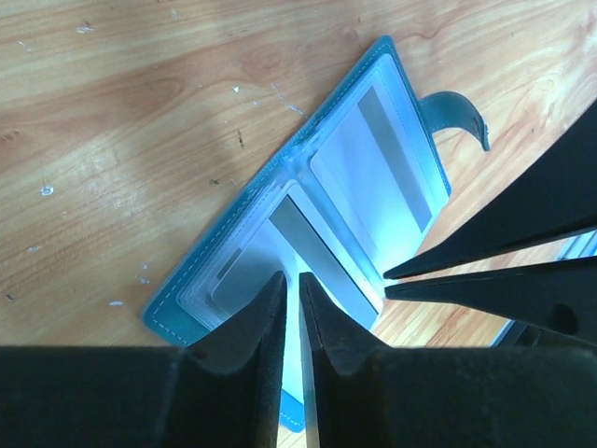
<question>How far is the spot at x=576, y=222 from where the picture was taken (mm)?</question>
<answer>About 90 mm</answer>
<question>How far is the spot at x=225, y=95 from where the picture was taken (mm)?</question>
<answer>About 140 mm</answer>
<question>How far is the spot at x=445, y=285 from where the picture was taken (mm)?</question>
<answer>About 135 mm</answer>
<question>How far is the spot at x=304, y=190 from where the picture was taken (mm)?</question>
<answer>About 160 mm</answer>
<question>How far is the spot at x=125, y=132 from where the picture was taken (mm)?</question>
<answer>About 120 mm</answer>
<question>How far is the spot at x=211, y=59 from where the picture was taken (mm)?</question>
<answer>About 134 mm</answer>
